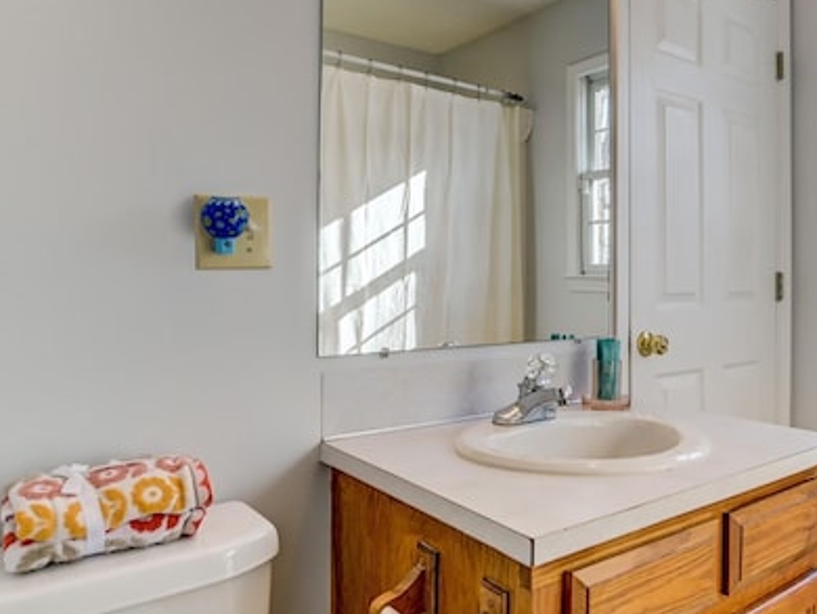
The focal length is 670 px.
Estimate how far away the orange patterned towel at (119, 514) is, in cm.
87.5
